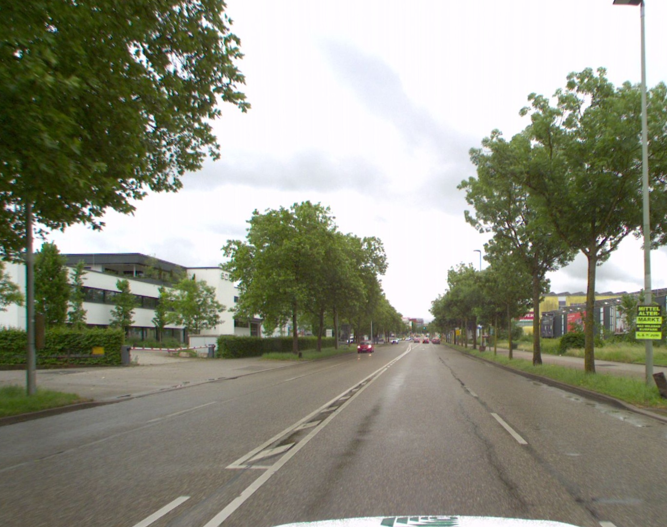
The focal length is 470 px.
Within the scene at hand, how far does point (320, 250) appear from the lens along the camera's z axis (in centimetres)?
3569

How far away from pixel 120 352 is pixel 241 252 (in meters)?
14.2

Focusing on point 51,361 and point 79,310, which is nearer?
point 51,361

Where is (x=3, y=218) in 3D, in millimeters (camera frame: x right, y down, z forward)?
(-8243, -977, 13974)

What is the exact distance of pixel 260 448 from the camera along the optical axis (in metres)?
6.50

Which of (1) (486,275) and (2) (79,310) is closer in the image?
(1) (486,275)

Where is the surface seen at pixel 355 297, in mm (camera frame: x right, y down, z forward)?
(2025, 2840, 39108)

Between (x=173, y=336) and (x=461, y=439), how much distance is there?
180 feet

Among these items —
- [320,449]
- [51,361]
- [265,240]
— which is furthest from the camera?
[265,240]

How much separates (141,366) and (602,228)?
929 inches

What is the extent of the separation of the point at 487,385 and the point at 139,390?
1178 centimetres

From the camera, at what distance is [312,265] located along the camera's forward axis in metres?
37.6

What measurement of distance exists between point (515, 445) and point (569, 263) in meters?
19.8

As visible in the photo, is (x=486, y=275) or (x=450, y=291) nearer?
(x=486, y=275)

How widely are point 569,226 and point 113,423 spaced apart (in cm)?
1450

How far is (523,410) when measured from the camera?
931cm

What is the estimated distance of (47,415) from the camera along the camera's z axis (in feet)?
39.0

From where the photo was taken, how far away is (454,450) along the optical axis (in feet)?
20.2

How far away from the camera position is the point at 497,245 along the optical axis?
25.5 m

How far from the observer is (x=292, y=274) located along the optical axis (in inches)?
1413

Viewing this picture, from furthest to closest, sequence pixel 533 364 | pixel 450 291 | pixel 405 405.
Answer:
pixel 450 291 > pixel 533 364 > pixel 405 405

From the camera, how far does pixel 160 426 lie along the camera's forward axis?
30.2 feet

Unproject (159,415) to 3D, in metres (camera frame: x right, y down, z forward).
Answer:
(-3.67, 3.27, 10.55)
